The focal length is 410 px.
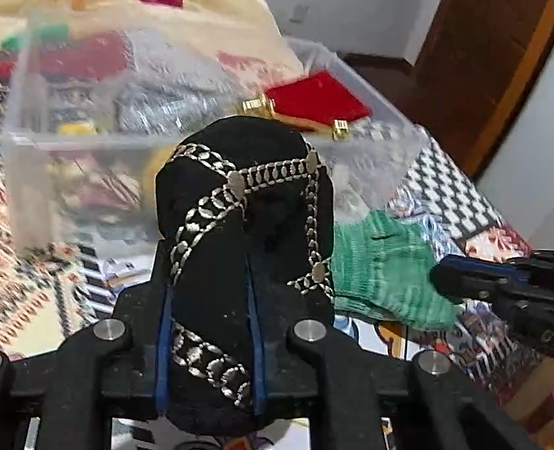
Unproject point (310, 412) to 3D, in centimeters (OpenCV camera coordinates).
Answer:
(0.8, 3.8, 7.5)

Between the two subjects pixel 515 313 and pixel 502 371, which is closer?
pixel 515 313

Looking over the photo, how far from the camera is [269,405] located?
7.3 cm

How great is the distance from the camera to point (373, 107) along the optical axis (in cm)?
30.1

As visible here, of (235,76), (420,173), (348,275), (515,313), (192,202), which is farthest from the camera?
(420,173)

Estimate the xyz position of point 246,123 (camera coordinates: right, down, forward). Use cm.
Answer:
(-1.0, -3.4, 13.3)

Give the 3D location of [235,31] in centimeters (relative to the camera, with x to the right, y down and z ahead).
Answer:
(-3.2, -16.0, 30.8)

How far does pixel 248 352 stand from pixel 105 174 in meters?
0.11

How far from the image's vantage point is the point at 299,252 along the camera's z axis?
156 millimetres

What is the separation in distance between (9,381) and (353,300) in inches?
7.56

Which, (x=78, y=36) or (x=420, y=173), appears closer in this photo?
(x=78, y=36)

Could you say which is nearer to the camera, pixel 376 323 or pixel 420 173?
pixel 376 323

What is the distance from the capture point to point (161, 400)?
2.83 inches

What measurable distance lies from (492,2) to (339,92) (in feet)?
6.59

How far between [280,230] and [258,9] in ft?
2.40

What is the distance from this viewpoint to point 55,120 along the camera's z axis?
0.850 feet

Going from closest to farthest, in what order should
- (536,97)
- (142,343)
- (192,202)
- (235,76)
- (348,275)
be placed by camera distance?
(142,343) < (192,202) < (348,275) < (235,76) < (536,97)

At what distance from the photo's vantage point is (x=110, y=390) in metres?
0.07

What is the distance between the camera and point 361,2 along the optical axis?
1.82 m

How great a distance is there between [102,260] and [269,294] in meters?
0.14

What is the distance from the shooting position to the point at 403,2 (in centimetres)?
194.1

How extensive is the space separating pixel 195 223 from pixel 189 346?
31mm

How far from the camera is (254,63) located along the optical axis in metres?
0.34
